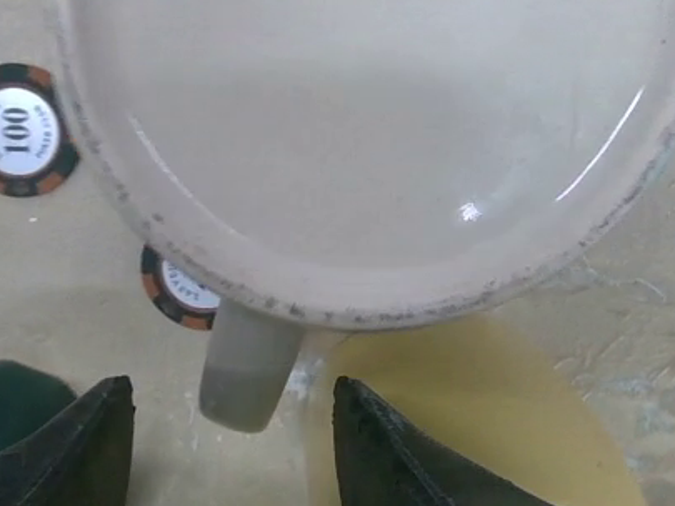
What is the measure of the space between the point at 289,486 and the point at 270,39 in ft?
0.614

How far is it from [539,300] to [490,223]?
0.504 feet

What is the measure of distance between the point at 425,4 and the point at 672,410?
200 mm

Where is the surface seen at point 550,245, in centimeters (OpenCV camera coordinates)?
(2.4, -0.1, 8.7)

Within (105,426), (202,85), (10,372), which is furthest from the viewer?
(10,372)

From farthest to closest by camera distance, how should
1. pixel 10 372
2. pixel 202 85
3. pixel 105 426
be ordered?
pixel 10 372
pixel 105 426
pixel 202 85

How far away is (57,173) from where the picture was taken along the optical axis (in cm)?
21.5

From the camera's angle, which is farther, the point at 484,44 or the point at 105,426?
the point at 105,426

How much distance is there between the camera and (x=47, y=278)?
22.1 centimetres

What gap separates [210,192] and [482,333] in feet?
0.488

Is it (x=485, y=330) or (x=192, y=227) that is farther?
(x=485, y=330)

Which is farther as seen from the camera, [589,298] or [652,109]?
[589,298]

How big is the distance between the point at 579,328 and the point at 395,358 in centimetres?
6.8

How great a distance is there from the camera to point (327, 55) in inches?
3.24

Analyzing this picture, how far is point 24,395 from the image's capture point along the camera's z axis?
0.690ft

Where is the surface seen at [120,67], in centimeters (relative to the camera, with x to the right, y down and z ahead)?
(-2.5, -2.1, 8.1)

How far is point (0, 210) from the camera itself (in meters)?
0.217

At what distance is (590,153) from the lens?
85mm

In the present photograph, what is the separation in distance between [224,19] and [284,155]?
0.016 meters

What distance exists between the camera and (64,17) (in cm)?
8.0

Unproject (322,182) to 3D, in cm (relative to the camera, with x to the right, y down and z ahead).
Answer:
(-0.2, -0.8, 8.4)

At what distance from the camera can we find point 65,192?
0.713 ft

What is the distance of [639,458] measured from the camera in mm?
244
